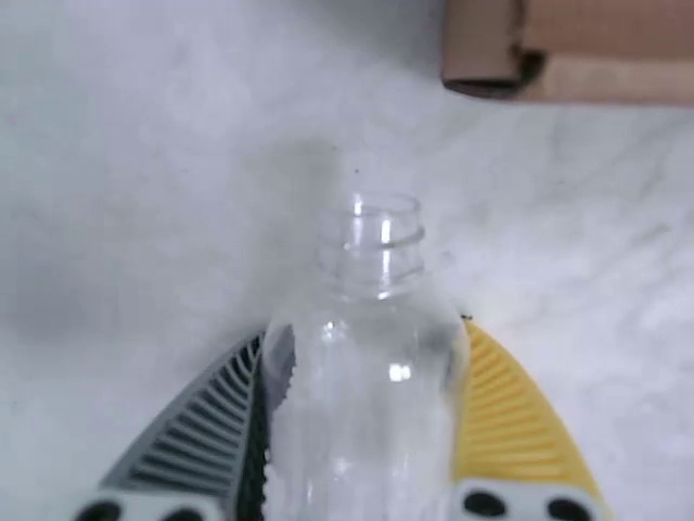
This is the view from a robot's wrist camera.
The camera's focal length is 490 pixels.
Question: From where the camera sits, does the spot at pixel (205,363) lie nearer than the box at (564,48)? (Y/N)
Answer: N.

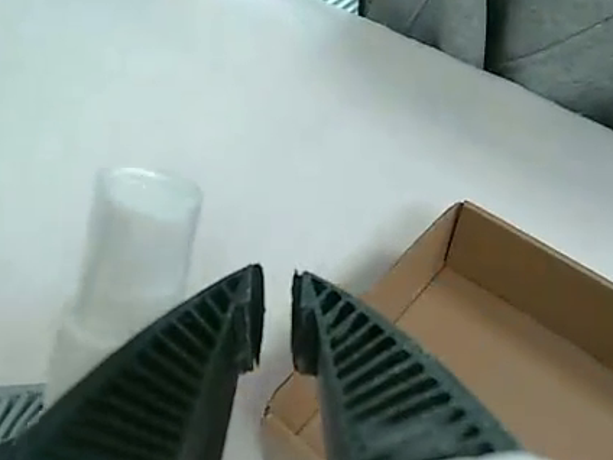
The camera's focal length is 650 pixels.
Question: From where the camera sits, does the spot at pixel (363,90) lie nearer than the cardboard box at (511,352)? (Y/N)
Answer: N.

